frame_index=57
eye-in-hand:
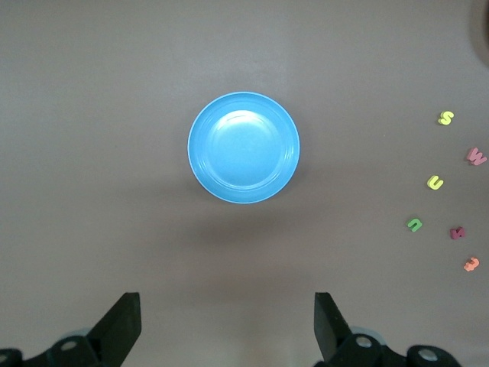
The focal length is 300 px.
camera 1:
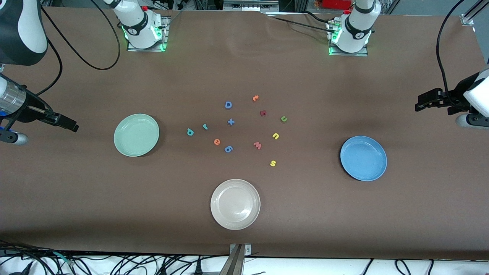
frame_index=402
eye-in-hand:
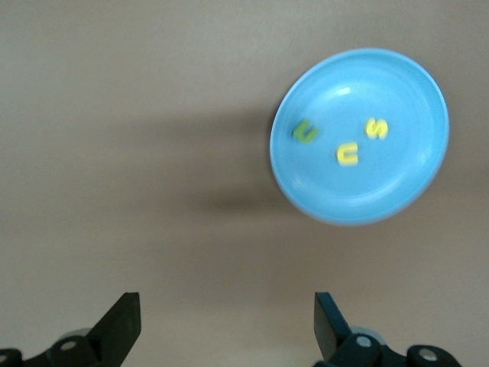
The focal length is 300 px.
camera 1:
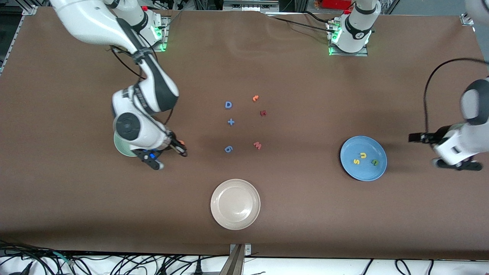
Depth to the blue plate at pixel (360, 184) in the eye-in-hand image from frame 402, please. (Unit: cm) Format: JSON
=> {"estimate_cm": 36.1}
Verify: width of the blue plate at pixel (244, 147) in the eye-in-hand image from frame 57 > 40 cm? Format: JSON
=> {"estimate": false}
